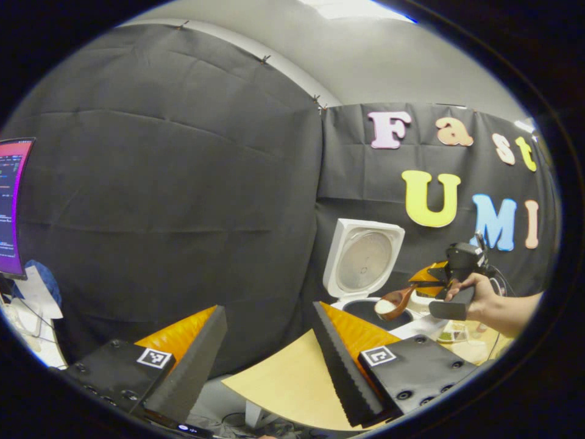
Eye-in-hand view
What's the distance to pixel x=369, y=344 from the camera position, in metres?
0.082 m

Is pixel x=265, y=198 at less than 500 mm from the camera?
no

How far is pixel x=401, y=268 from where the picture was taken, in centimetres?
91.5 cm

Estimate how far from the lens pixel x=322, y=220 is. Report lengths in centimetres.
118.3 cm

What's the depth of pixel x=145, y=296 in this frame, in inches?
18.7 in

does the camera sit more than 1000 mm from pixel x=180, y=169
no

